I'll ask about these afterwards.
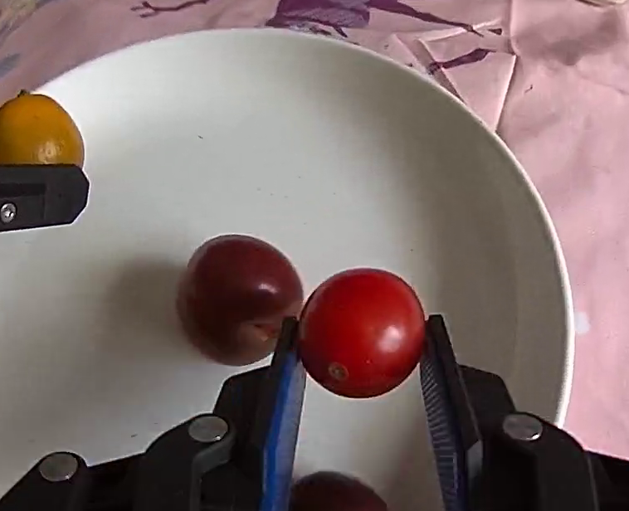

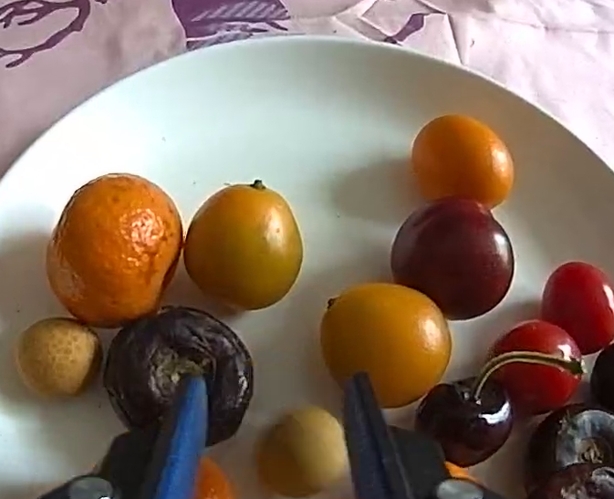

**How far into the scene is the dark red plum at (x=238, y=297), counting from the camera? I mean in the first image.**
14.4 cm

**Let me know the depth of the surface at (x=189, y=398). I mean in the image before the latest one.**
16.5 cm

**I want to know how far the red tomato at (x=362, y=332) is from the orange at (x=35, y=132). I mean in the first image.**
11.5 cm

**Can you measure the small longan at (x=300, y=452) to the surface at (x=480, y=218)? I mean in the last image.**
8.8 cm

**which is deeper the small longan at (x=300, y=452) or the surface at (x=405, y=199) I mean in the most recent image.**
The surface at (x=405, y=199)

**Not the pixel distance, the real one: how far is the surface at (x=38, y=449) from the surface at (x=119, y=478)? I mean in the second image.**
7.5 cm

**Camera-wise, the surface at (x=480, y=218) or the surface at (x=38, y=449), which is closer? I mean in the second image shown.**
The surface at (x=38, y=449)

